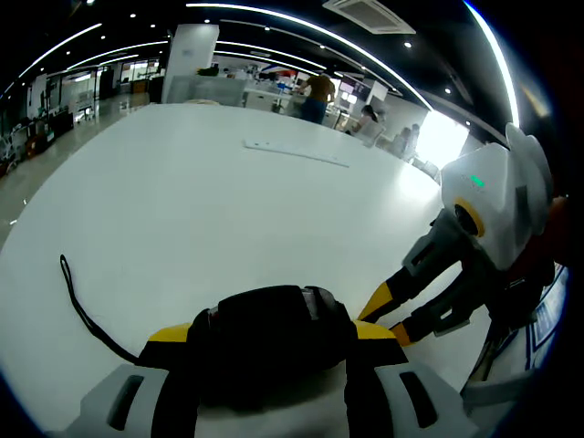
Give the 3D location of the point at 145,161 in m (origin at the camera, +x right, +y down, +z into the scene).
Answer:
(-0.239, -0.124, 0.266)

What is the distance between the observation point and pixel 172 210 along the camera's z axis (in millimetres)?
206

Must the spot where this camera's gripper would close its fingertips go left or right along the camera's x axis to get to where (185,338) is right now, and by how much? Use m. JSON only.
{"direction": "left", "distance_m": 0.049}

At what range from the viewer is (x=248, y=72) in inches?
166.11

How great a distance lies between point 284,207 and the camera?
27.0 cm

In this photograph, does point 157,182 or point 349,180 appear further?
point 349,180

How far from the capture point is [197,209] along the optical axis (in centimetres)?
21.9

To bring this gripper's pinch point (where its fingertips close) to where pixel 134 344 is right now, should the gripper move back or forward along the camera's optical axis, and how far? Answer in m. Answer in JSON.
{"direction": "back", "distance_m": 0.020}

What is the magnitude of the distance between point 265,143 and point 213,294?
0.406 metres

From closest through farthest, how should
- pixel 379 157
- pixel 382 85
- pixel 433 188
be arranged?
pixel 379 157 < pixel 433 188 < pixel 382 85

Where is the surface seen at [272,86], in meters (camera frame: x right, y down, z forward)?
(-0.222, -3.893, 4.134)

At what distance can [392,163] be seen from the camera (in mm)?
894

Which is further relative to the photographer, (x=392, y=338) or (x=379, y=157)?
(x=379, y=157)

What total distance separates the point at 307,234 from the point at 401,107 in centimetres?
649.5

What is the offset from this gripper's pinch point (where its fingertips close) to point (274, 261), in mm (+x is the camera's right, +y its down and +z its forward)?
(-10, -28, 82)

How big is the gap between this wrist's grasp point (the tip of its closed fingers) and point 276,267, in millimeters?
80

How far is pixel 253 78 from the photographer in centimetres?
429.7

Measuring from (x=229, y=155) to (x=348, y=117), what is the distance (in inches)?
145.76

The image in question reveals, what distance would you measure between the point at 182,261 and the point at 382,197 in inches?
17.60

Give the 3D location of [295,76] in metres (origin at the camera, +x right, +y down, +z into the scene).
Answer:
(0.428, -4.574, 4.353)

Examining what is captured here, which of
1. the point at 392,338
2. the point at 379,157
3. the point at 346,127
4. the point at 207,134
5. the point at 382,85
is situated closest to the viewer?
the point at 392,338

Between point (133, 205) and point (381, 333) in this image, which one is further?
point (133, 205)

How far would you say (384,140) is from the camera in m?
3.064

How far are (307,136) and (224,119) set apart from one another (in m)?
0.304

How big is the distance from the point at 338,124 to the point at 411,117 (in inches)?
118.72

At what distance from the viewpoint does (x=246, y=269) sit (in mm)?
180

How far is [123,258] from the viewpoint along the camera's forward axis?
0.141 metres
